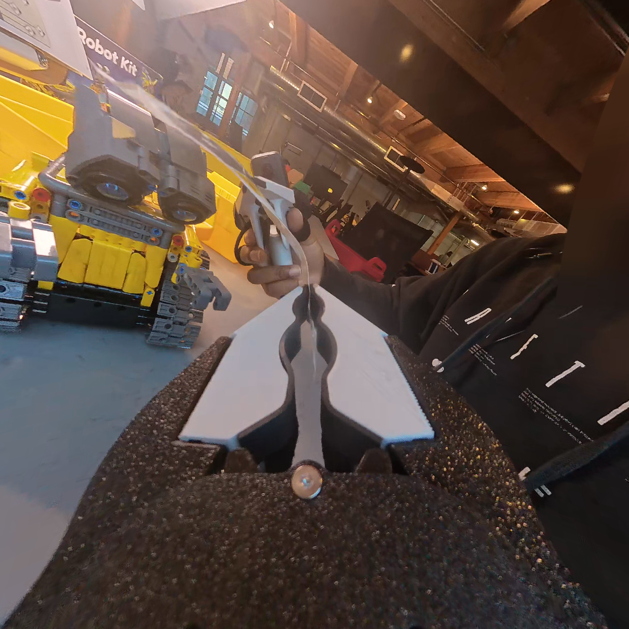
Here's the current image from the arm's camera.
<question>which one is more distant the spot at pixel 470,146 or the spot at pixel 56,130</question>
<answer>the spot at pixel 470,146</answer>
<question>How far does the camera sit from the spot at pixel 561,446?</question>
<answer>about 0.211 m</answer>
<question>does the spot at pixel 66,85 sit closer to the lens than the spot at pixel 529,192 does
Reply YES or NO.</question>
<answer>YES</answer>
